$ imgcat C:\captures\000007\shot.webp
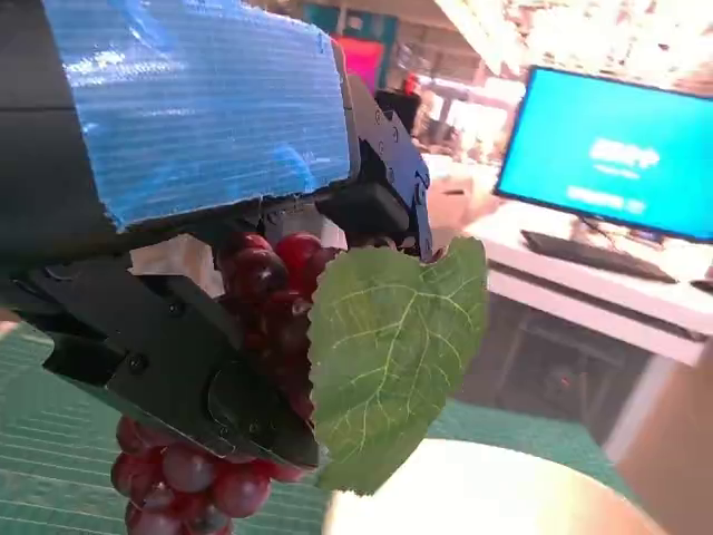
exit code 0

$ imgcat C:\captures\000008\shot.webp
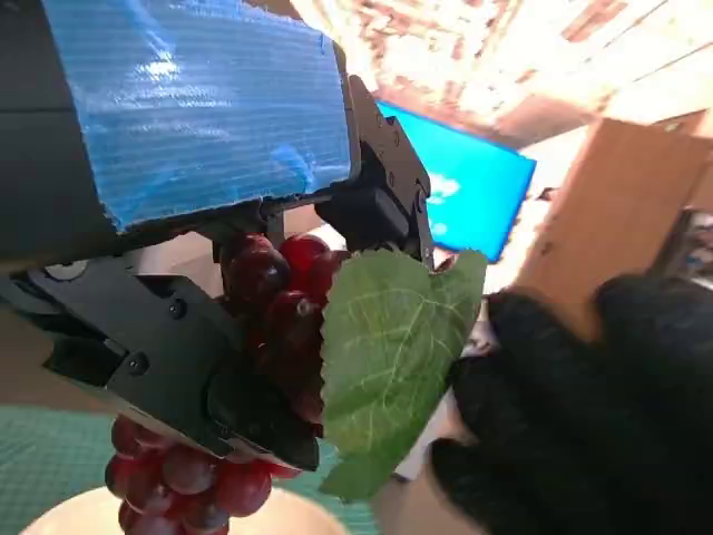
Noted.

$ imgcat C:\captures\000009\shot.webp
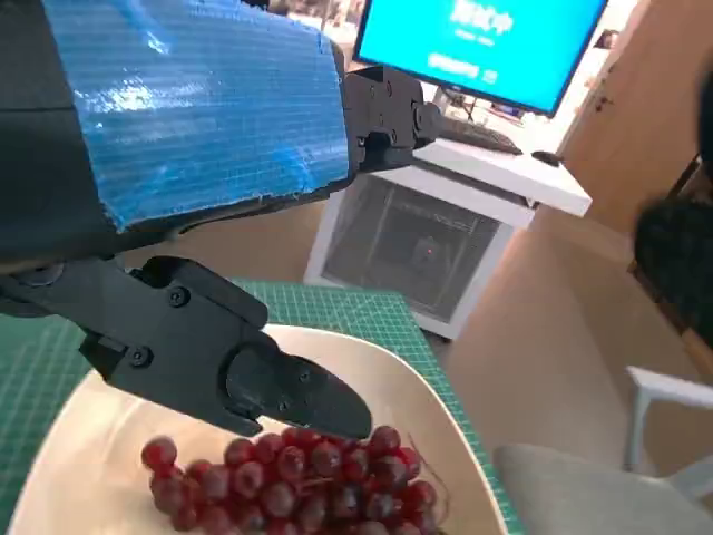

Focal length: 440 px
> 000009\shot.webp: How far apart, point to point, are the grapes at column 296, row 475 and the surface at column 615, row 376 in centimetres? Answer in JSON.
{"result_cm": 183}
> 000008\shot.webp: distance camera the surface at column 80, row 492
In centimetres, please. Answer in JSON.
{"result_cm": 35}
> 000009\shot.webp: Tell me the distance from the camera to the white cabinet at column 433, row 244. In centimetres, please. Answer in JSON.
{"result_cm": 154}
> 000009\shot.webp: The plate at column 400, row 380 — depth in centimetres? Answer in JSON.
{"result_cm": 32}
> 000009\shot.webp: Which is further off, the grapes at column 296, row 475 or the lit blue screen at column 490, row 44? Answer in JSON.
{"result": "lit blue screen"}
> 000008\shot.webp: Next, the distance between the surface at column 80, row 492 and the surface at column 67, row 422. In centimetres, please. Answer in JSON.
{"result_cm": 9}
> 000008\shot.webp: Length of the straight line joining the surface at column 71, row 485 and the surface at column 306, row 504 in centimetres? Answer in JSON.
{"result_cm": 20}
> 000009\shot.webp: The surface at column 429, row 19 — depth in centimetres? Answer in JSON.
{"result_cm": 108}
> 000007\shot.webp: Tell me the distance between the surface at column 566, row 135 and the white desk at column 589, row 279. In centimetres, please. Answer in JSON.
{"result_cm": 38}
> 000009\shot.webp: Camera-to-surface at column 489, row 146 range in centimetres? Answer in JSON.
{"result_cm": 119}
